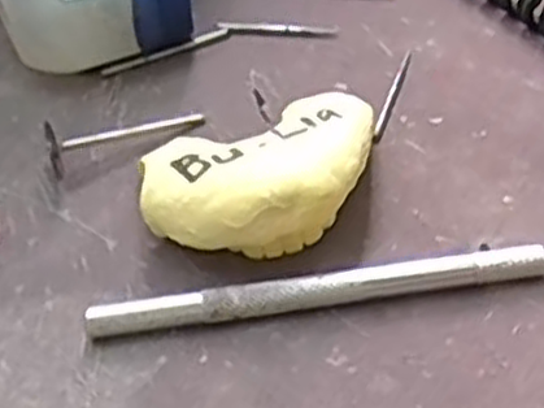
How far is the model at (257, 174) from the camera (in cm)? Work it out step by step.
Edges: (140, 212), (373, 140)
Real size ≈ 6.6 cm
Size in pixels = √((373 − 140)² + (212 − 140)²) = 244 px
Focal length ≈ 930 px
Depth = focal length × real size / size in pixels = 930 × 6.6 / 244 = 25.2 cm
